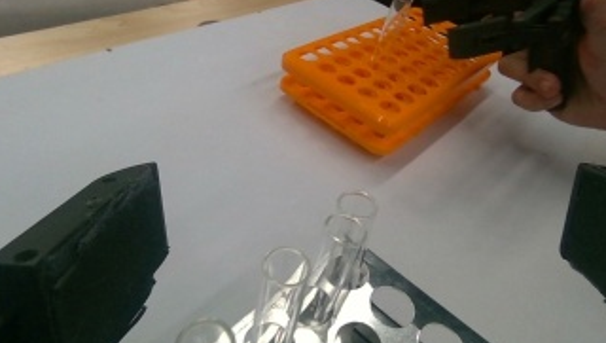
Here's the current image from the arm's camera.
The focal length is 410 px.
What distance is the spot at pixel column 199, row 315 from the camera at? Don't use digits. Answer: nine inches
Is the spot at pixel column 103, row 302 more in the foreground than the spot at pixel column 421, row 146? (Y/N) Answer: Y
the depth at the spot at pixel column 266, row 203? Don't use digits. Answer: twelve inches
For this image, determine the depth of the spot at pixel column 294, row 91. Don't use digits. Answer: fifteen inches
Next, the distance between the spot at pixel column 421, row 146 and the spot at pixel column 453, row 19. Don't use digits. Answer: five inches
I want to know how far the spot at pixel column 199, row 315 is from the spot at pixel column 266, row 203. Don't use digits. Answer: four inches
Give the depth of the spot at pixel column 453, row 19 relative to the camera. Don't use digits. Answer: fourteen inches
